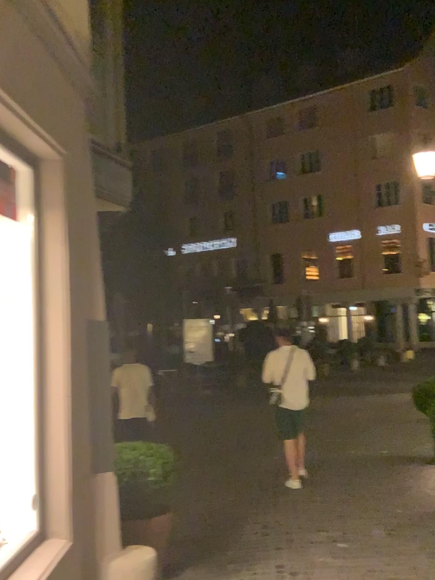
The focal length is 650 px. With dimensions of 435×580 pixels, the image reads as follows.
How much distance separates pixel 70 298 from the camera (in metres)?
4.02

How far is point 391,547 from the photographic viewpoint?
4938 mm

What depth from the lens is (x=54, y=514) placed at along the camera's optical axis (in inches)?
150

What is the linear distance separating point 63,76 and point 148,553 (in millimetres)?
2931

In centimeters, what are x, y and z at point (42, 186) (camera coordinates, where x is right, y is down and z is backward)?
(-103, -61, -385)

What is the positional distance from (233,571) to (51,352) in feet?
7.06

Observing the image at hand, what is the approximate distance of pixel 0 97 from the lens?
287cm

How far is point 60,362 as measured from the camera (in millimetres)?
3968

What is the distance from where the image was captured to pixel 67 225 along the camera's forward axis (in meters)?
3.99

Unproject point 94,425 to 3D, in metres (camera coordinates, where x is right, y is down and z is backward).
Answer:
(-0.79, 0.87, -4.20)

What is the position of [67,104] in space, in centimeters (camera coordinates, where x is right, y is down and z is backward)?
(-87, -107, -374)

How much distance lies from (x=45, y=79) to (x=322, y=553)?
3827 mm

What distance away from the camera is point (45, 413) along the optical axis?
152 inches

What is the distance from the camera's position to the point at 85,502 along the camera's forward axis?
4061 mm

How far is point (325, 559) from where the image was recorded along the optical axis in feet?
15.7

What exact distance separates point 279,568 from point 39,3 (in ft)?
13.0
